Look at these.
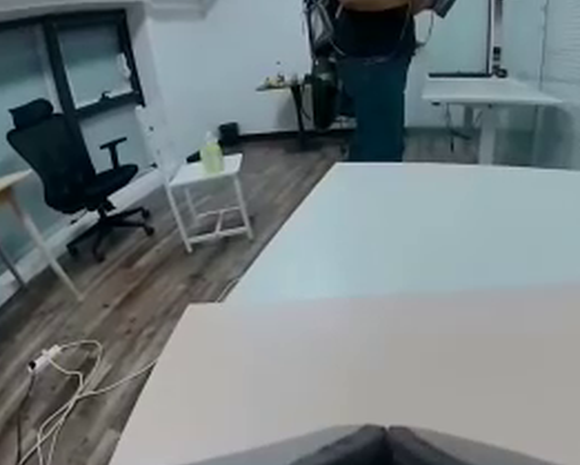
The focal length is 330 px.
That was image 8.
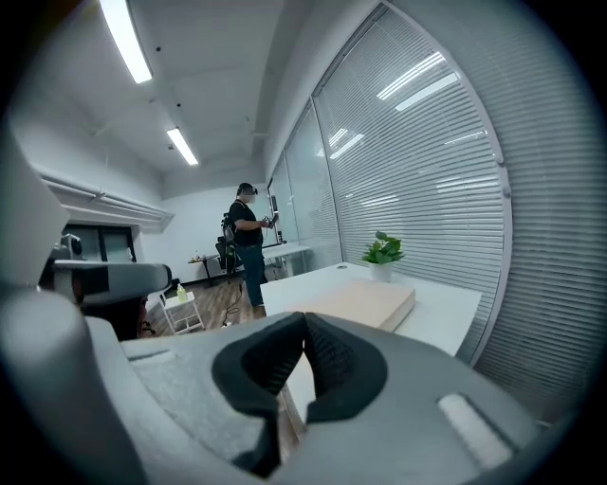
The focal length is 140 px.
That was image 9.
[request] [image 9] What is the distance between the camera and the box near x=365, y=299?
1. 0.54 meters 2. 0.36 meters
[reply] 2
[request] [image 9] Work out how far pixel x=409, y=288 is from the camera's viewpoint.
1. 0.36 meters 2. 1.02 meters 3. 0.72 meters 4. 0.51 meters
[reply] 1
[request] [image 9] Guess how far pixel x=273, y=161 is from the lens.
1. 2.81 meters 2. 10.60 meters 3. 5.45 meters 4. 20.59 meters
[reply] 1
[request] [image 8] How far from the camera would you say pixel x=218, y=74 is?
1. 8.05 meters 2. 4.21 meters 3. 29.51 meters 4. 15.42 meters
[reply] 2
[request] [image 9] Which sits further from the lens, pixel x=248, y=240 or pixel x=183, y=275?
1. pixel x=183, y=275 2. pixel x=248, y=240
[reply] 1
